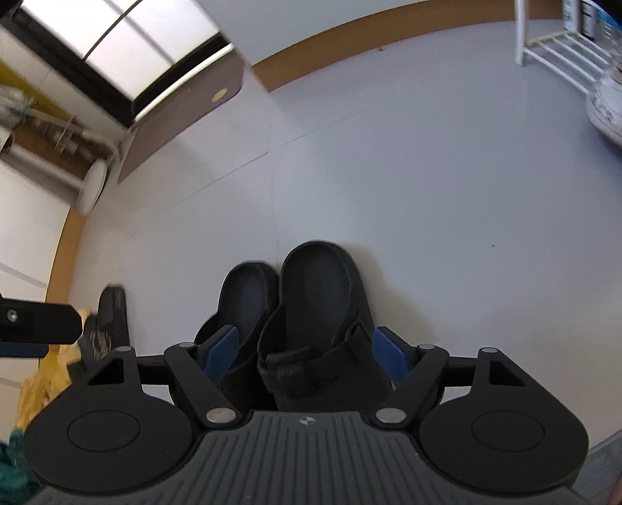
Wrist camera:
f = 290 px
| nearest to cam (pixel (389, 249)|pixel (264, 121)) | Pixel (389, 249) |
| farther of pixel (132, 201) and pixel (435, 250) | Pixel (132, 201) |
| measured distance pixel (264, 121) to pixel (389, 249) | 421 mm |
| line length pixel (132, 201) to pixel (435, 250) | 819 mm |
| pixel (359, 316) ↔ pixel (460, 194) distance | 208 mm |
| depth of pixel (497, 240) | 287 mm |
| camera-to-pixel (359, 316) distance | 288 mm |
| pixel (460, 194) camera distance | 327 mm |
